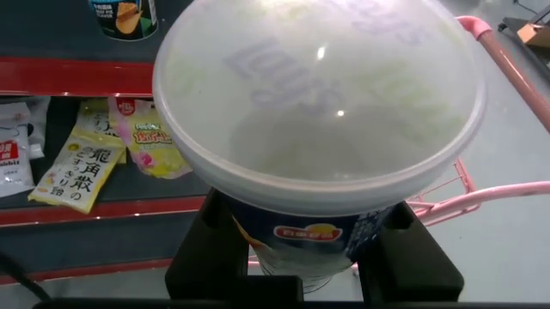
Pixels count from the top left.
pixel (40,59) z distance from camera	11.8 in
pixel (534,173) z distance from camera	68.0 in
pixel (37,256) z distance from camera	35.5 in
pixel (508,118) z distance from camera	76.1 in
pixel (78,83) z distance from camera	12.6 in
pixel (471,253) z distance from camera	52.9 in
